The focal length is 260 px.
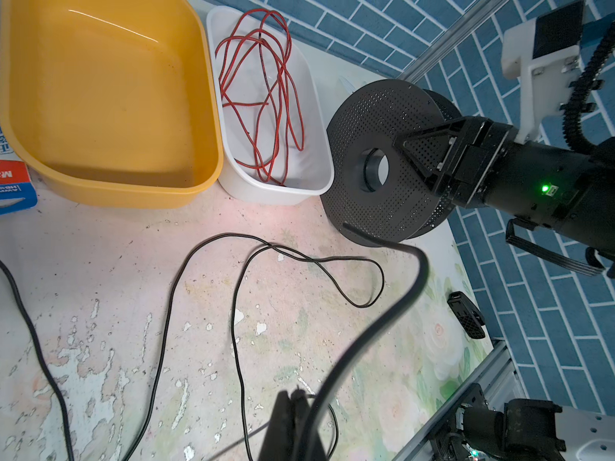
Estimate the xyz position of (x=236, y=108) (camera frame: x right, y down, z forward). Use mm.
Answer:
(-98, -151, 355)

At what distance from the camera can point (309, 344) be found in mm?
341

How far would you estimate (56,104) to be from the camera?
0.253 metres

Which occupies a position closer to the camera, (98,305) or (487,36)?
(98,305)

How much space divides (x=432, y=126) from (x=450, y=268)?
456 millimetres

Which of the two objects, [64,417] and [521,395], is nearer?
[64,417]

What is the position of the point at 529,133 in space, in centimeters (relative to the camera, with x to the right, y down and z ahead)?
(19.2, -7.7, 24.8)

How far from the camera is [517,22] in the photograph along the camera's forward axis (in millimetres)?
650

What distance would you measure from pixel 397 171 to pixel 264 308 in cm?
23.6

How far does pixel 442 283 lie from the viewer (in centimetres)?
59.9

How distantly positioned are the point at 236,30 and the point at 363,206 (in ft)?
0.924

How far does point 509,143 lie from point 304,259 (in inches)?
9.80

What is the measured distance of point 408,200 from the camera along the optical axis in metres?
0.342

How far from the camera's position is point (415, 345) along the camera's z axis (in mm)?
477

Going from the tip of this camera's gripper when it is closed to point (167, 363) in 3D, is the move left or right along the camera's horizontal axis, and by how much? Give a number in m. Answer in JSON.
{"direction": "left", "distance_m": 0.132}

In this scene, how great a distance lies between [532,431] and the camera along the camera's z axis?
0.365 metres

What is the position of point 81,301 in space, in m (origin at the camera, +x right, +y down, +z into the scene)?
(-0.204, 0.059, 0.215)

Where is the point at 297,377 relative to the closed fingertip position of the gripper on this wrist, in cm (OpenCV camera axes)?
(-0.5, 11.6, 22.5)

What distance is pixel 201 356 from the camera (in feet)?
0.847

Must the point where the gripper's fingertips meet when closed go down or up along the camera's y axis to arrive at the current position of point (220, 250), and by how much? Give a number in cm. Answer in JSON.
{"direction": "up", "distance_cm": 3.4}

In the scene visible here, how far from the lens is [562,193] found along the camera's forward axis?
0.216m

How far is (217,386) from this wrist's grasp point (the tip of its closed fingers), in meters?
0.214

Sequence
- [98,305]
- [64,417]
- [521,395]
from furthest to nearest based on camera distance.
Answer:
1. [521,395]
2. [98,305]
3. [64,417]

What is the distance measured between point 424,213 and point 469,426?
37.1 cm

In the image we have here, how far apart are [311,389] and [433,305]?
349 millimetres

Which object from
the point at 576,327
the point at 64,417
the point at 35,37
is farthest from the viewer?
the point at 576,327

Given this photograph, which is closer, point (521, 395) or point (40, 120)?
point (40, 120)
